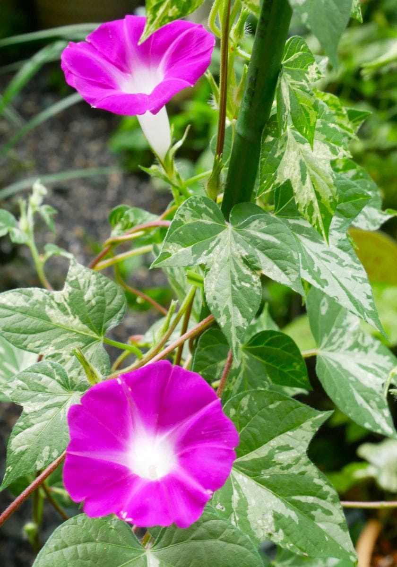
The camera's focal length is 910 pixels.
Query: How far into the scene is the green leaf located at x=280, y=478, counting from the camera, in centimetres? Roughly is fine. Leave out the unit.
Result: 30
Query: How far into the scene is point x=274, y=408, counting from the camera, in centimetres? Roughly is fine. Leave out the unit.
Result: 31
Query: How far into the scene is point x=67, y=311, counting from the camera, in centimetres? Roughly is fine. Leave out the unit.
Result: 33
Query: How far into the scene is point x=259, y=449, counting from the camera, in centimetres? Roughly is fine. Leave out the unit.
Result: 31
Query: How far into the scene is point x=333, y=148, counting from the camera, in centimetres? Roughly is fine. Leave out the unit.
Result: 30
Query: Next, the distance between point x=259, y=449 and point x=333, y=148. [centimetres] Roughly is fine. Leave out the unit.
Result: 10
